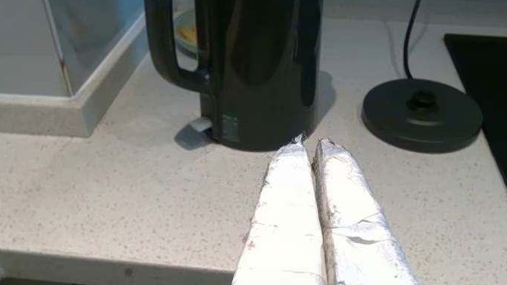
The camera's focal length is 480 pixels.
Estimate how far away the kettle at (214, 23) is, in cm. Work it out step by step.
True size ~ 17.3 cm
Opposite edges: (146, 19), (320, 31)
Apparent size = sqrt((320 - 146)**2 + (31 - 19)**2) = 174 px
Distance from the camera = focal length * true size / apparent size = 480 * 17.3 / 174 = 47.7 cm
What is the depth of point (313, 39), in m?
0.496
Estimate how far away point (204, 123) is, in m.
0.536
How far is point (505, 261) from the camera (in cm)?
41.6
